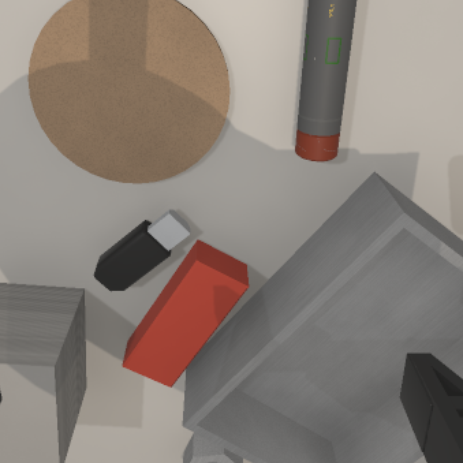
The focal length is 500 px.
### How far are you from the tray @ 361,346? Measure from the fingertips. I need it in centimetres.
Close to 17.8 cm.

### From the jaws, how far left or right is the block @ 29,376 in centimetres?
Estimate: 7.7 cm left.

### fingertips to the block @ 186,313, forward component along the gripper's pointing direction only in centimetres?
The block @ 186,313 is 10.2 cm ahead.

